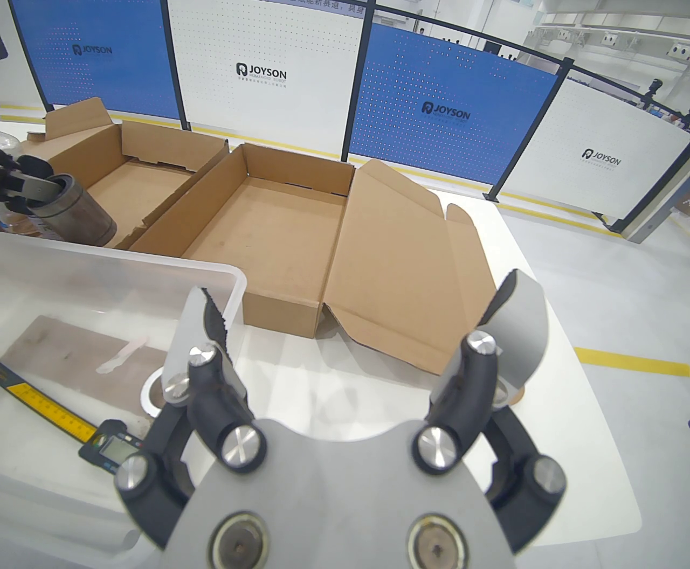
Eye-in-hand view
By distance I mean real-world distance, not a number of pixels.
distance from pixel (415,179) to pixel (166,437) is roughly 2554 mm
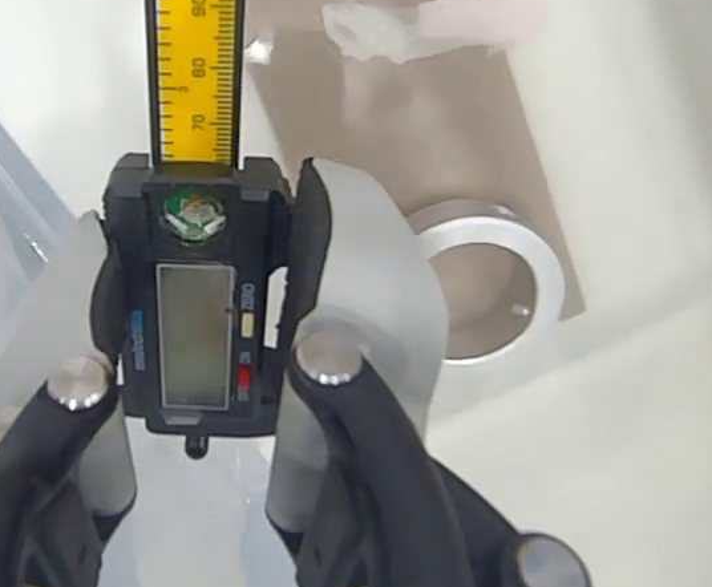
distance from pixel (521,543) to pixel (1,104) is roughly 150 mm
